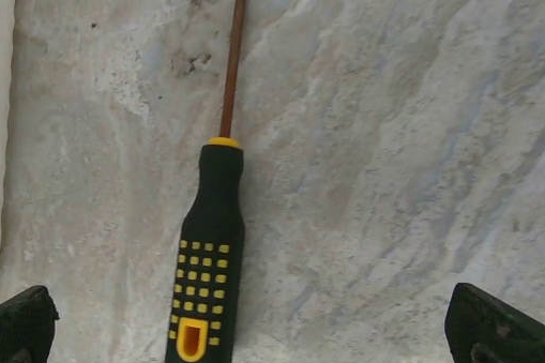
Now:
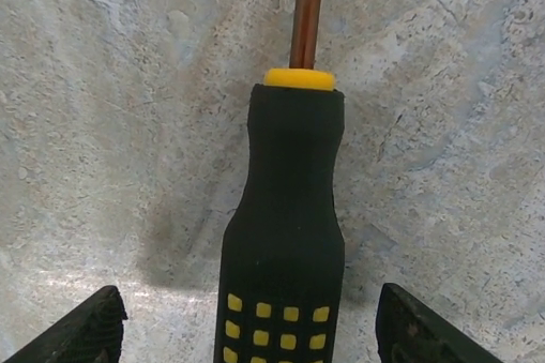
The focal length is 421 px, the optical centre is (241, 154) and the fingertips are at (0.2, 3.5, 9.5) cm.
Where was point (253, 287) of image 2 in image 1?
[192, 233]
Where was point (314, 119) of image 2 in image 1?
[229, 160]
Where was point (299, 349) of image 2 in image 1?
[212, 266]
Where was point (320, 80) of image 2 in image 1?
[232, 142]
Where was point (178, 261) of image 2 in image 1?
[165, 249]
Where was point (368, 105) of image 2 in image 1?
[262, 160]
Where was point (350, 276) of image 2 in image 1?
[258, 256]
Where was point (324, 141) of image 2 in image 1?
[234, 170]
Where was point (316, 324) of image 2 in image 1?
[221, 253]
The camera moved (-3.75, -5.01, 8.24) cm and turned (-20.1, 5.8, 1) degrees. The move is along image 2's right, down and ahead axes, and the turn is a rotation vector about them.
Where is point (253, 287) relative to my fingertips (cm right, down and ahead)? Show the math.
Match in image 1: (192, 233)
Lens distortion: small
With the camera's turn undone = (192, 233) rotated by (20.1, -5.8, -1) degrees = (148, 85)
Disparity in y = 85 - 287 = -202 px
Pixels from centre = 85 - 154 = -69 px
Depth = (focal length * move down - pixels from centre * move ahead) / disparity = (421 * (-5.01) - (-69) * 8.24) / (-202) = (-2109.21 - (-568.56)) / (-202) = -1540.65 / (-202) = 7.6 cm
Right of the camera = (x - centre x) * depth / focal length = (253 - 241) * 7.6 / 421 = 0.2 cm
Down from the camera = (y - centre y) * depth / focal length = (287 - 154) * 7.6 / 421 = 2.4 cm
From the fingertips = (right, down, depth) - fingertips = (0.2, 2.4, 7.6) - (0.2, 3.5, 9.5) = (0.0, -1.1, -1.9) cm
Between the fingers? maybe
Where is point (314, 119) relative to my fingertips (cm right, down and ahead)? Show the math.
Match in image 1: (229, 160)
Lens distortion: small
With the camera's turn undone = (229, 160) rotated by (20.1, -5.8, -1) degrees = (182, 7)
Disparity in x = 182 - 314 = -132 px
Pixels from centre = 182 - 241 = -59 px
Depth = (focal length * move right - pixels from centre * move ahead) / disparity = (421 * (-3.75) - (-59) * 8.24) / (-132) = (-1578.75 - (-486.16)) / (-132) = -1092.59 / (-132) = 8.3 cm
Right of the camera = (x - centre x) * depth / focal length = (314 - 241) * 8.3 / 421 = 1.4 cm
Down from the camera = (y - centre y) * depth / focal length = (119 - 154) * 8.3 / 421 = -0.7 cm
From the fingertips = (right, down, depth) - fingertips = (1.4, -0.7, 8.3) - (0.2, 3.5, 9.5) = (1.2, -4.2, -1.2) cm
Between the fingers? no
